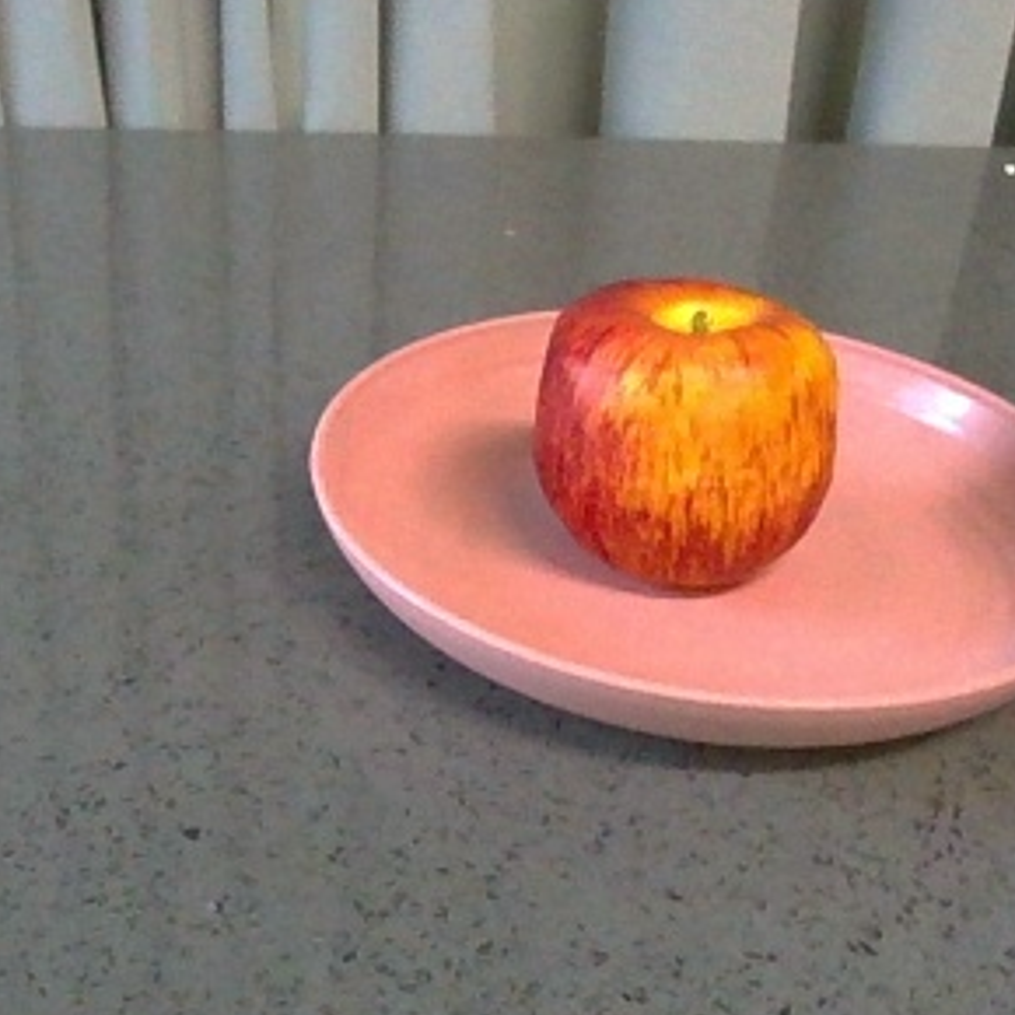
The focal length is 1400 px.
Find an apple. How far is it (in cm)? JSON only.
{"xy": [687, 432], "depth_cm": 29.9}
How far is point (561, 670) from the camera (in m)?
0.269
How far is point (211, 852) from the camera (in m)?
0.264
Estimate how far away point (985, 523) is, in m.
0.354
